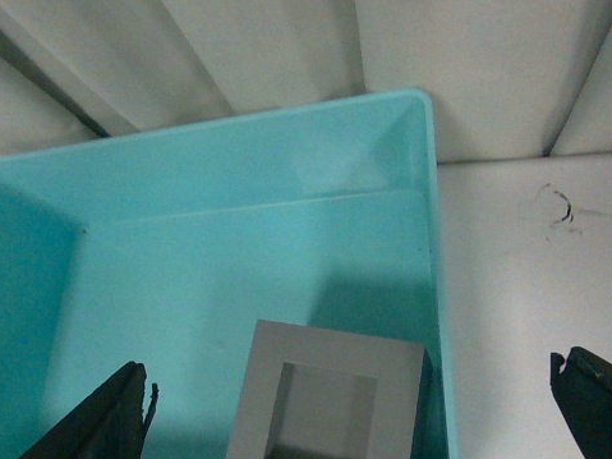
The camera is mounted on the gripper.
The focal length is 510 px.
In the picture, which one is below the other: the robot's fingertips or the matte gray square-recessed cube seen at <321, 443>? the matte gray square-recessed cube seen at <321, 443>
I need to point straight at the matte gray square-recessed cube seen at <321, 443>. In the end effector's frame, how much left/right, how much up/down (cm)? right 0.8; down 14.0
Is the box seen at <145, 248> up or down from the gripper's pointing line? down
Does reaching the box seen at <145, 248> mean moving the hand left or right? left
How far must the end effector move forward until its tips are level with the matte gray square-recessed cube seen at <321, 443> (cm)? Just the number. 9.6
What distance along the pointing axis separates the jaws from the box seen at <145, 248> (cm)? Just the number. 28.9
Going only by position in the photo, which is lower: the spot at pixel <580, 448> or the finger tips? the spot at pixel <580, 448>
